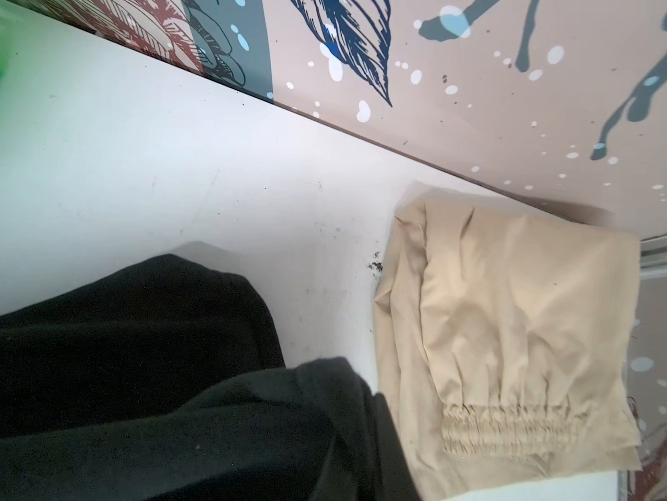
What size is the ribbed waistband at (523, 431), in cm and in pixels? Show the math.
Real size ≈ 13.9 cm
Edge pixels: (442, 430), (580, 432)
Apparent size = sqrt((580 - 442)^2 + (432 - 430)^2) = 138 px
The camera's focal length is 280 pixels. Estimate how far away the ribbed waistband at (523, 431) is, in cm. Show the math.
Distance from the camera = focal length * real size / apparent size = 280 * 13.9 / 138 = 28.2 cm
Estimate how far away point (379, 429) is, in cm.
7.5
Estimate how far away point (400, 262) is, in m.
0.302
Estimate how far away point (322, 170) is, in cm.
33.5
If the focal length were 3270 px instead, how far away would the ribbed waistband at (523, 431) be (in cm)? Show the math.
Distance from the camera = focal length * real size / apparent size = 3270 * 13.9 / 138 = 329.4 cm
